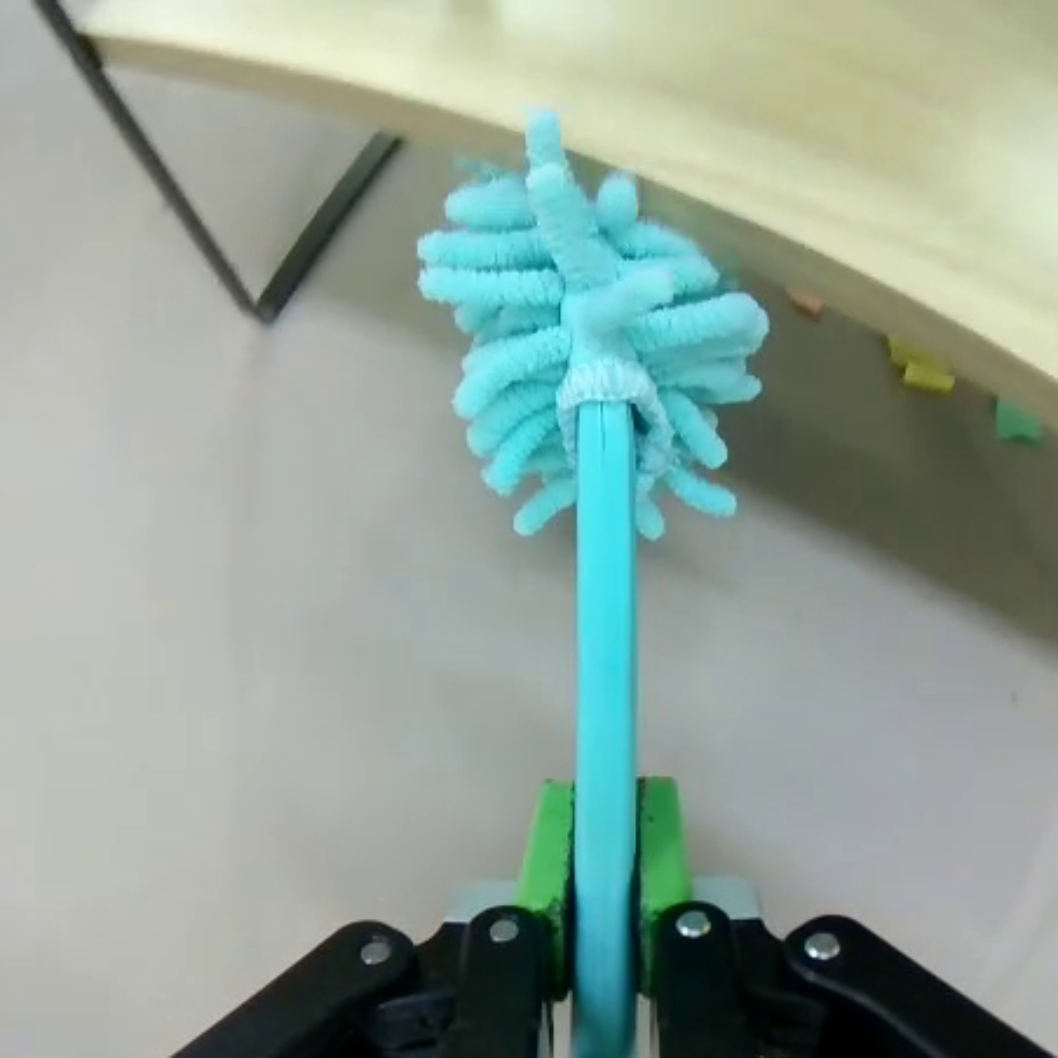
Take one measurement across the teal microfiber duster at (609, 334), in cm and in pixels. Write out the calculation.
Real size ≈ 5.4 cm
Edge pixels: (486, 458), (695, 249)
Size in the image = √((695 - 486)² + (458 - 249)²) = 296 px
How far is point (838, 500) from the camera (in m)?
0.298
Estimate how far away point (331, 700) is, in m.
0.292
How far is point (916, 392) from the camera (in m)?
0.305
